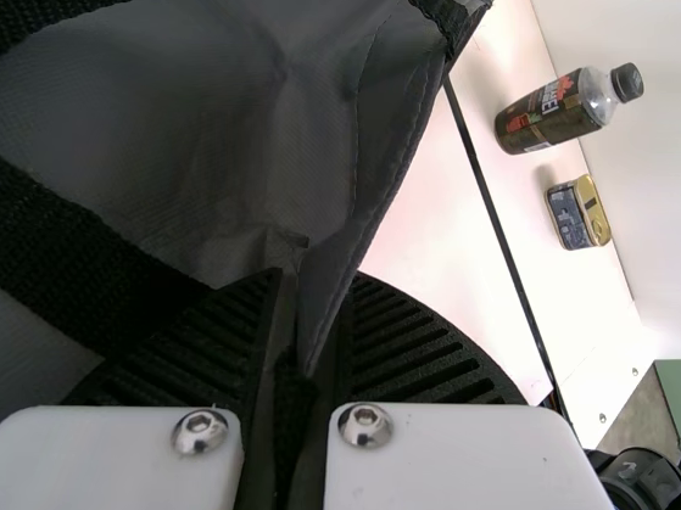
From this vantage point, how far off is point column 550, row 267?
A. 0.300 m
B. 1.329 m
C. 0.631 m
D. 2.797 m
C
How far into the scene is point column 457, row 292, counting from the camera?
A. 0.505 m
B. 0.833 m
A
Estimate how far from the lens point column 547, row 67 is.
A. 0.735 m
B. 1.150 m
A
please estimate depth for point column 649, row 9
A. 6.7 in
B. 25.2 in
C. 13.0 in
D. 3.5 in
B
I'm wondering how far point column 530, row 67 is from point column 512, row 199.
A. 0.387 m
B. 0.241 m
B
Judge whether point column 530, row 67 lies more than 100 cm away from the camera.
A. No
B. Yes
A
